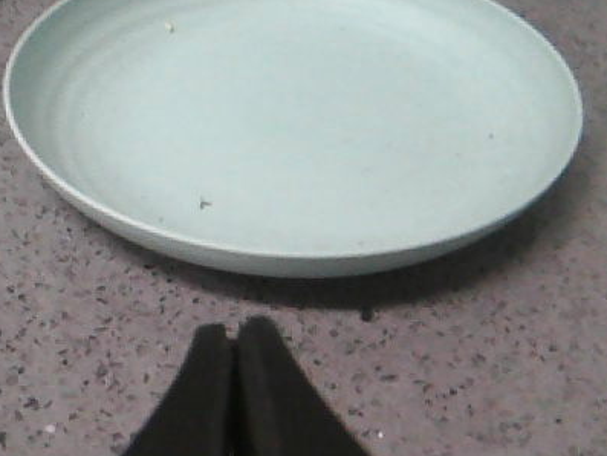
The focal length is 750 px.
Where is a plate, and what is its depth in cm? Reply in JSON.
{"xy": [254, 112], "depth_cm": 28.7}
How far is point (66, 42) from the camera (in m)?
0.298
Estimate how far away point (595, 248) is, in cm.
23.9
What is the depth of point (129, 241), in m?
0.236
